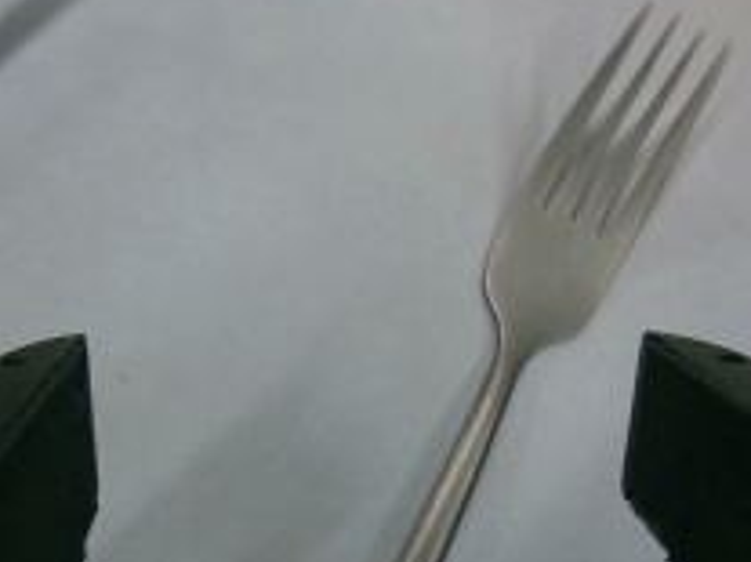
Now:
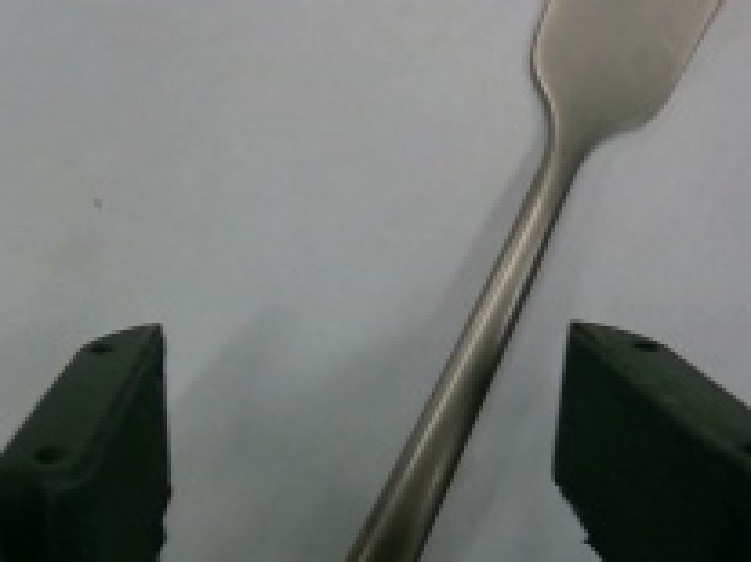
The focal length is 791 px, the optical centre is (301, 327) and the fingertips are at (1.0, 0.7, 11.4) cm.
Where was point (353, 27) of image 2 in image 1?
[341, 248]
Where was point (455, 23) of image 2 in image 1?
[422, 251]
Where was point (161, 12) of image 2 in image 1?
[185, 226]
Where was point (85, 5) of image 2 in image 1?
[123, 216]
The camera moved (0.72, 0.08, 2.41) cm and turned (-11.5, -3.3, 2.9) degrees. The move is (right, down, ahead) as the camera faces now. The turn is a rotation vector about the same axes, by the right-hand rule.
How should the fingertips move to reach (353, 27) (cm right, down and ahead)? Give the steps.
Same point in image 1: (341, 248)
Lens distortion: small
Without the rotation = (341, 248) rotated by (11.5, 3.3, -2.9) degrees = (381, 78)
Disparity in y = 78 - 27 = 51 px
Pixels from centre = 78 - 327 = -249 px
Depth = (focal length * move down - pixels from centre * move ahead) / disparity = (791 * 0.08 - (-249) * 2.41) / 51 = (63.28 - (-600.09)) / 51 = 663.37 / 51 = 13.0 cm
Right of the camera = (x - centre x) * depth / focal length = (353 - 301) * 13.0 / 791 = 0.9 cm
Down from the camera = (y - centre y) * depth / focal length = (27 - 327) * 13.0 / 791 = -4.9 cm
From the fingertips = (right, down, depth) - fingertips = (0.9, -4.9, 13.0) - (1.0, 0.7, 11.4) = (-0.1, -5.6, 1.6) cm
Between the fingers? no
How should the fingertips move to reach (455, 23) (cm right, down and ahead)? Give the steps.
Same point in image 1: (422, 251)
Lens distortion: small
Without the rotation = (422, 251) rotated by (11.5, 3.3, -2.9) degrees = (467, 76)
Disparity in y = 76 - 23 = 53 px
Pixels from centre = 76 - 327 = -251 px
Depth = (focal length * move down - pixels from centre * move ahead) / disparity = (791 * 0.08 - (-251) * 2.41) / 53 = (63.28 - (-604.91)) / 53 = 668.19 / 53 = 12.6 cm
Right of the camera = (x - centre x) * depth / focal length = (455 - 301) * 12.6 / 791 = 2.5 cm
Down from the camera = (y - centre y) * depth / focal length = (23 - 327) * 12.6 / 791 = -4.8 cm
From the fingertips = (right, down, depth) - fingertips = (2.5, -4.8, 12.6) - (1.0, 0.7, 11.4) = (1.5, -5.5, 1.2) cm
Between the fingers? no
